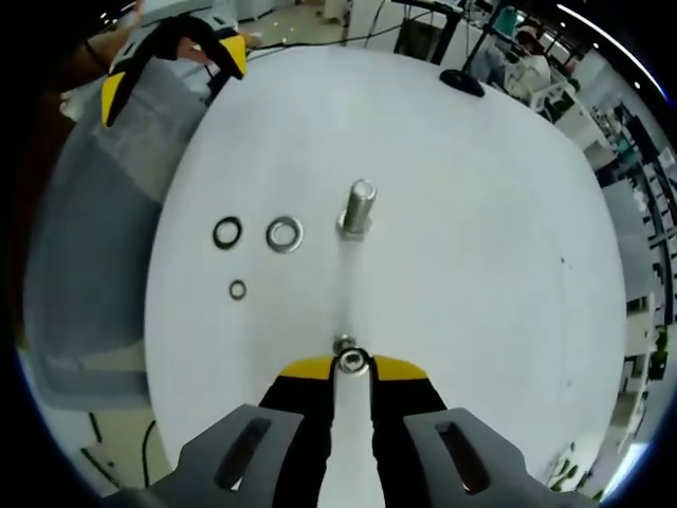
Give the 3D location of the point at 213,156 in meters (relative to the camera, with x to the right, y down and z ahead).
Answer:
(-0.166, -0.127, 0.223)

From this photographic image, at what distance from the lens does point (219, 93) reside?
260 mm

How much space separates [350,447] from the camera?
0.160 metres

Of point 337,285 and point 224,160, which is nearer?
point 337,285

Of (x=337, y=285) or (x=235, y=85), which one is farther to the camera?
(x=235, y=85)

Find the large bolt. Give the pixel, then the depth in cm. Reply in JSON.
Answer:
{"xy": [358, 207], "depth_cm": 16.5}

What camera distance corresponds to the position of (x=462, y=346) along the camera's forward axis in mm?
196

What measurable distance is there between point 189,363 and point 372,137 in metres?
0.328

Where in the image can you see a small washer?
(351, 361)

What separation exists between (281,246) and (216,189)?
0.107m

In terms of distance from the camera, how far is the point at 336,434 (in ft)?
0.534

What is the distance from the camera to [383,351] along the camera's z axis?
7.39 inches

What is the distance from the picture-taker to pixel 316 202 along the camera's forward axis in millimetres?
218

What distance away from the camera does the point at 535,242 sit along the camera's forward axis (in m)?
0.243

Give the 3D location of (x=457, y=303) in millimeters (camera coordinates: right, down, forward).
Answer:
(114, 46, 207)

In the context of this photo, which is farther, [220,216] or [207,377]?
[220,216]

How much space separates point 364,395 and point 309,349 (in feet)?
0.216

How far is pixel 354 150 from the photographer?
0.241 m

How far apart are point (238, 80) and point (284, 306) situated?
0.395 m
